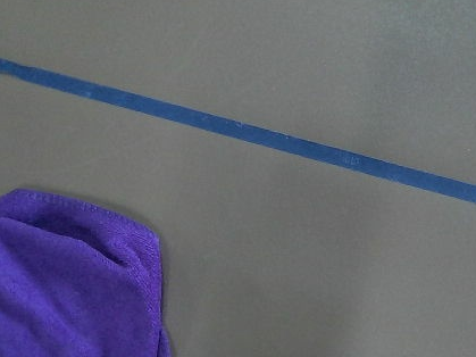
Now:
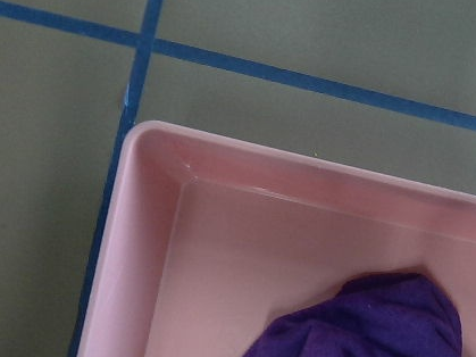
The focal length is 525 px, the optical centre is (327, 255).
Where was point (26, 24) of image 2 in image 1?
[418, 190]
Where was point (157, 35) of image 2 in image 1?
out of view
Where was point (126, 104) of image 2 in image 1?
out of view
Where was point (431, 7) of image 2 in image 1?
out of view
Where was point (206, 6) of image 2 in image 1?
out of view
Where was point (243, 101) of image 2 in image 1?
out of view
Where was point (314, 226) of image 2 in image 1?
out of view
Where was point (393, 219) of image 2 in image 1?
out of view
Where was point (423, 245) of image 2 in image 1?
out of view
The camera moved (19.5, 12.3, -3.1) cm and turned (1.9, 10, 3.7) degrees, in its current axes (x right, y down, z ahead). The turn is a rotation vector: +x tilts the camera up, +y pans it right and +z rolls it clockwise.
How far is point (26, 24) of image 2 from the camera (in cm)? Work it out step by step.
Same point in image 1: (418, 190)
Lens distortion: small
With the camera's turn undone = (418, 190) rotated by (-1.9, -10, -3.7) degrees = (322, 206)
Parallax in x = 322 - 26 = 296 px
Pixels from centre = 322 - 327 = -5 px
Depth = (focal length × move right - pixels from centre × move ahead) / parallax = (525 × 19.5 - (-5) × (-3.1)) / 296 = (10237.5 - 15.5) / 296 = 10222 / 296 = 34.5 cm
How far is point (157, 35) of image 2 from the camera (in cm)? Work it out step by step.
Same point in image 1: out of view, so can't triangulate
Depth ≈ 35.3 cm
